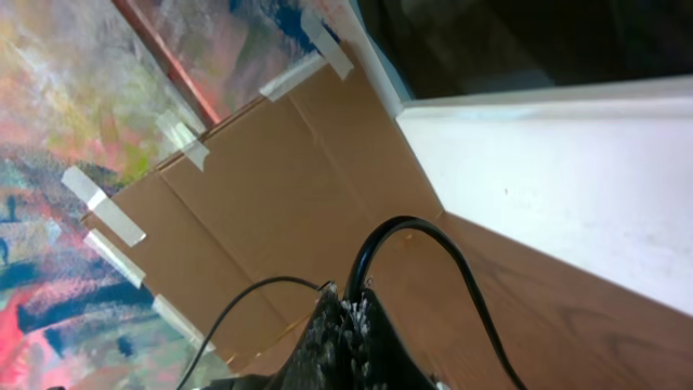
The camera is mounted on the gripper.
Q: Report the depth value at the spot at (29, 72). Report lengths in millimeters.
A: It's roughly 772 mm from the lens.
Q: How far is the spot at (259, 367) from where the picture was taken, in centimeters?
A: I'd say 100.5 cm.
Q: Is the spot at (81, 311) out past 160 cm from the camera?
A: no
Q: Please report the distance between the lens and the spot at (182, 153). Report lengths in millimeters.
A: About 891 mm from the camera.
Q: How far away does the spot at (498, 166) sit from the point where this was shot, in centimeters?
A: Roughly 73.9 cm.
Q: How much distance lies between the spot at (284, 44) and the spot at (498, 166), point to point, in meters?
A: 0.613 m or so.
